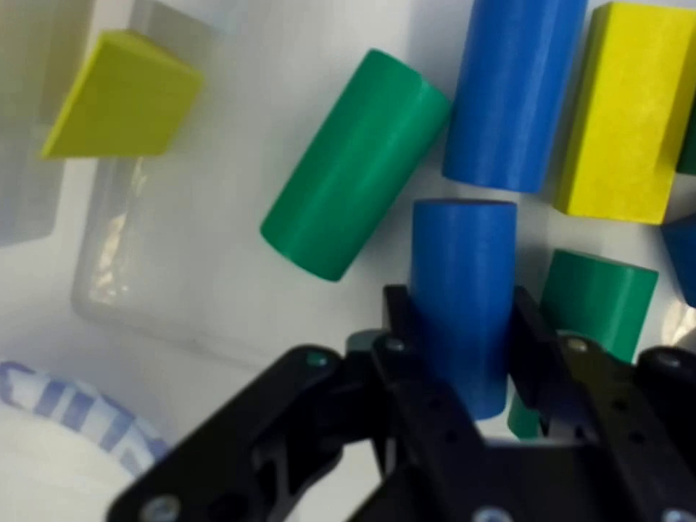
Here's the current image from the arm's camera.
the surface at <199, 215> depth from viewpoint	18.0 cm
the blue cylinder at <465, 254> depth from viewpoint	14.2 cm
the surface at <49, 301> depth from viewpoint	18.9 cm
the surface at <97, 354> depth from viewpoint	19.2 cm
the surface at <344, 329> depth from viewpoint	18.7 cm
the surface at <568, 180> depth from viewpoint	16.2 cm
